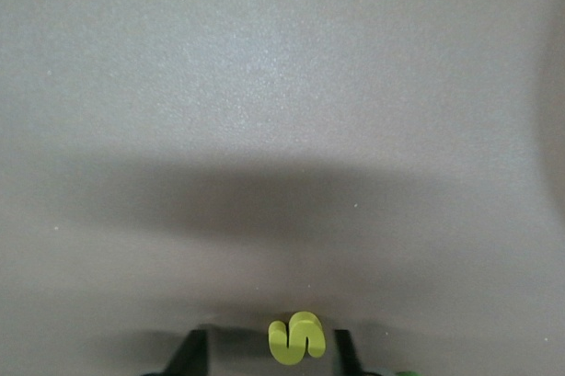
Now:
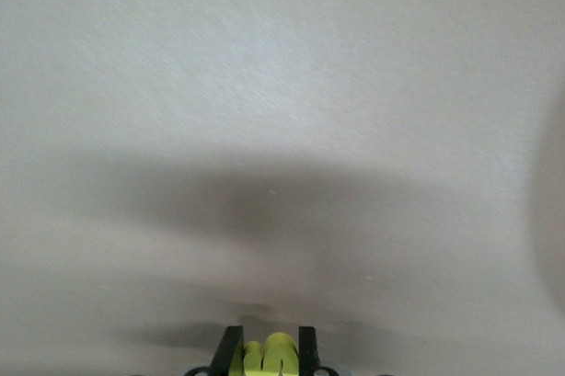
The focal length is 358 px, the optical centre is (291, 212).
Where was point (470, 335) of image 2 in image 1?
[477, 269]
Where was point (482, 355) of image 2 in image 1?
[492, 292]
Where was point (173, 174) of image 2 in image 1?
[126, 91]
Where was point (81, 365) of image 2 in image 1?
[41, 320]
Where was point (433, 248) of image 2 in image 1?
[430, 168]
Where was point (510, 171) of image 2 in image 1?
[513, 73]
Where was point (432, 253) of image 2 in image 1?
[428, 174]
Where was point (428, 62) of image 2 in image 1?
out of view
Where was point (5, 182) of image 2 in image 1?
out of view
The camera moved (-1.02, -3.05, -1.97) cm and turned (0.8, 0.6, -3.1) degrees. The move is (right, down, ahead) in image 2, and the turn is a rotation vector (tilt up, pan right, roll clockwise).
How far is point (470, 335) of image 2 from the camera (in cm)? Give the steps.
In image 1: (477, 269)
Lens distortion: small
Corrected for the turn = (477, 269) rotated by (-0.8, -0.6, 3.1) degrees = (469, 284)
Parallax in y = 284 - 335 = -51 px
Pixels from centre = 284 - 212 = 72 px
Depth = (focal length × move down - pixels from centre × move ahead) / parallax = (358 × (-3.05) - 72 × (-1.97)) / (-51) = (-1091.9 - (-141.84)) / (-51) = -950.06 / (-51) = 18.6 cm
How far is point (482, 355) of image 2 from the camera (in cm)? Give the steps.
In image 1: (492, 292)
Lens distortion: small
Corrected for the turn = (492, 292) rotated by (-0.8, -0.6, 3.1) degrees = (483, 307)
Parallax in y = 307 - 355 = -48 px
Pixels from centre = 307 - 212 = 95 px
Depth = (focal length × move down - pixels from centre × move ahead) / parallax = (358 × (-3.05) - 95 × (-1.97)) / (-48) = (-1091.9 - (-187.15)) / (-48) = -904.75 / (-48) = 18.8 cm
